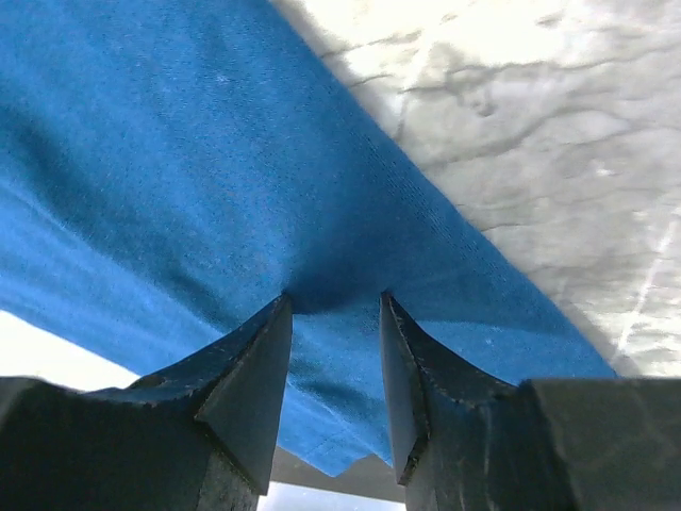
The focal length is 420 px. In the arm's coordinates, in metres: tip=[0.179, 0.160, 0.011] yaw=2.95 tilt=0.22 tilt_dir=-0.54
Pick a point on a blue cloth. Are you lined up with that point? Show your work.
Blue cloth: pixel (195, 175)
Spot straight below the gripper: (334, 305)
Error right in the image: about -0.038 m
Error up in the image: about 0.052 m
Image right, in the arm's axes = (cos(yaw), sin(yaw)) = (cos(2.95), sin(2.95)) = (-0.982, 0.190)
Image up, in the arm's axes = (-sin(yaw), cos(yaw)) = (-0.190, -0.982)
Move = error right * image right + error up * image up = -0.038 * (-0.982, 0.190) + 0.052 * (-0.190, -0.982) = (0.027, -0.058) m
Target = tip + move = (0.179, 0.160) + (0.027, -0.058) = (0.206, 0.102) m
Length of the move = sqrt(0.027^2 + (-0.058)^2) = 0.064 m
Lined up (within 0.02 m)? 0.064 >= 0.02, so no
